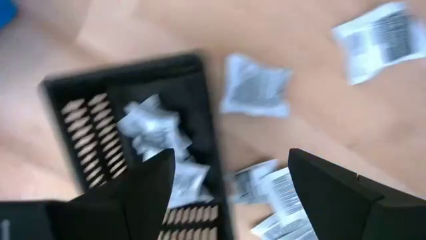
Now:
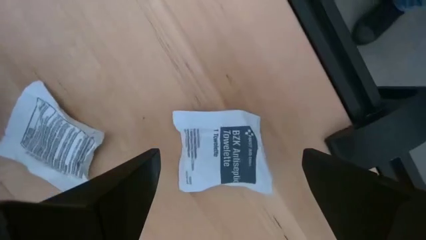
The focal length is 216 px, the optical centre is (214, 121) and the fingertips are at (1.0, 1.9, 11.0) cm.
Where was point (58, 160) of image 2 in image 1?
[264, 98]
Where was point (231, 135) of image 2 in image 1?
[385, 23]
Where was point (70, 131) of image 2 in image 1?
[265, 74]
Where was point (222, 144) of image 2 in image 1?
[378, 33]
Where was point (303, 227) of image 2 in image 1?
out of view
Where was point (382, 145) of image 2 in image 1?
out of view
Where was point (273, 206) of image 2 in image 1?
out of view
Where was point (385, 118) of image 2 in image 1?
out of view
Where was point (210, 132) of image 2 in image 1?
[365, 29]
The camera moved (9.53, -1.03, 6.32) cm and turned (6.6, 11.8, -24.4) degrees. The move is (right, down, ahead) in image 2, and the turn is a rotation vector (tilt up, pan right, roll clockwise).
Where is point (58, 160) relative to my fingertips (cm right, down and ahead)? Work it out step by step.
Match in image 1: (264, 98)
Lens distortion: small
Without the rotation = (264, 98) rotated by (-6.6, -11.8, 24.4) degrees = (220, 135)
Disparity in x = 220 − 58 = 162 px
Pixels from centre = 220 − 214 = 6 px
Depth = (focal length × move right − pixels from centre × move ahead) / disparity = (216 × 9.53 − 6 × 6.32) / 162 = (2058.48 − 37.92) / 162 = 2020.56 / 162 = 12.5 cm
Right of the camera = (x − centre x) × depth / focal length = (58 − 214) × 12.5 / 216 = -9.0 cm
Down from the camera = (y − centre y) × depth / focal length = (160 − 121) × 12.5 / 216 = 2.3 cm
From the fingertips = (right, down, depth) − fingertips = (-9.0, 2.3, 12.5) − (1.0, 1.9, 11.0) = (-10.0, 0.4, 1.5) cm
Is that point where the fingertips would close? no
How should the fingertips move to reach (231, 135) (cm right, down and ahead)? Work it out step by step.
Match in image 1: (385, 23)
Lens distortion: small
Without the rotation = (385, 23) rotated by (-6.6, -11.8, 24.4) degrees = (335, 119)
Disparity in x = 335 − 231 = 104 px
Pixels from centre = 335 − 214 = 121 px
Depth = (focal length × move right − pixels from centre × move ahead) / disparity = (216 × 9.53 − 121 × 6.32) / 104 = (2058.48 − 764.72) / 104 = 1293.76 / 104 = 12.4 cm
Right of the camera = (x − centre x) × depth / focal length = (231 − 214) × 12.4 / 216 = 1.0 cm
Down from the camera = (y − centre y) × depth / focal length = (135 − 121) × 12.4 / 216 = 0.8 cm
From the fingertips = (right, down, depth) − fingertips = (1.0, 0.8, 12.4) − (1.0, 1.9, 11.0) = (0.0, -1.1, 1.4) cm
Is that point where the fingertips would close? no
